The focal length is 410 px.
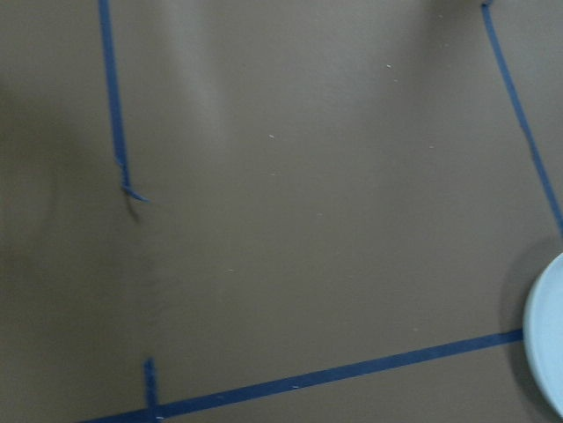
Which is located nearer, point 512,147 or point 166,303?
point 166,303

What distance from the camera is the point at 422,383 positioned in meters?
0.341

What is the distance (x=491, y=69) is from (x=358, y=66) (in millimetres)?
147

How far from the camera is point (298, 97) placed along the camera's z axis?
1.286 ft

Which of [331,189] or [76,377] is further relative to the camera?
[331,189]

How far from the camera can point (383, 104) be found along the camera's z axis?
15.87 inches

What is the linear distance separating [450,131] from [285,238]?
200 millimetres

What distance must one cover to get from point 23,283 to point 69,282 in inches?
1.33

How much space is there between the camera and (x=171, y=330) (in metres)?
0.325

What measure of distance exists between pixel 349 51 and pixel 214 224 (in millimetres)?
223

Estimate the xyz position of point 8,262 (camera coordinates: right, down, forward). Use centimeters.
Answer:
(-21.5, 3.8, 32.0)

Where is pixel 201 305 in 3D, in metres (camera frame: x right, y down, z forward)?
(-0.065, 0.074, 0.333)

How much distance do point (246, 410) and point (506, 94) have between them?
1.300ft

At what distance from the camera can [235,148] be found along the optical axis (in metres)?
0.370

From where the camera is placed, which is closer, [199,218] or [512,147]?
[199,218]

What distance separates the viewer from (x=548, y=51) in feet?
1.478

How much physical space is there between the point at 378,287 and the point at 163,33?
0.309 meters

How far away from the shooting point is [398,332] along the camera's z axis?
34.9 cm

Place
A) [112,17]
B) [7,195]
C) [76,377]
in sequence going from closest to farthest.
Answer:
[76,377] < [7,195] < [112,17]

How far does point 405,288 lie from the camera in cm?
35.9

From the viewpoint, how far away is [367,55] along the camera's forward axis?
0.415 meters

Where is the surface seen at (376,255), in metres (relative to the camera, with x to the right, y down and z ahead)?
(0.084, 0.037, 0.363)

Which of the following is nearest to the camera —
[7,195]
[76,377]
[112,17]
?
[76,377]
